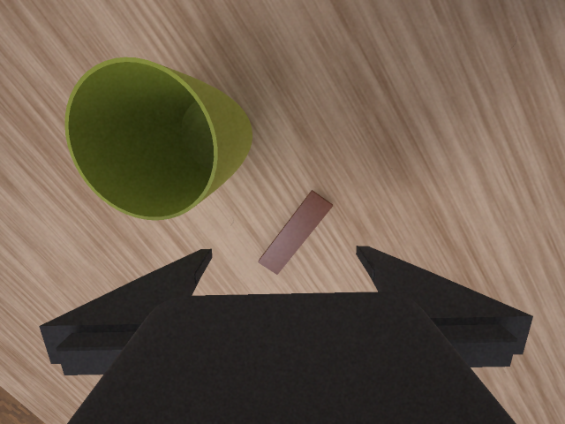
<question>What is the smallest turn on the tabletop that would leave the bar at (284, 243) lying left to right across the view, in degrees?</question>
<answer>56 deg</answer>
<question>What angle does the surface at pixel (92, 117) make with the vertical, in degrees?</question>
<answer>0 deg</answer>
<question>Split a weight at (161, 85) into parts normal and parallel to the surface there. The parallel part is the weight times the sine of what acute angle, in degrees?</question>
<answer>88 deg</answer>
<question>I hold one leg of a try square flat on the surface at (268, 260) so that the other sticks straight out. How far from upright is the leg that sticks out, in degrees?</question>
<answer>0 deg</answer>
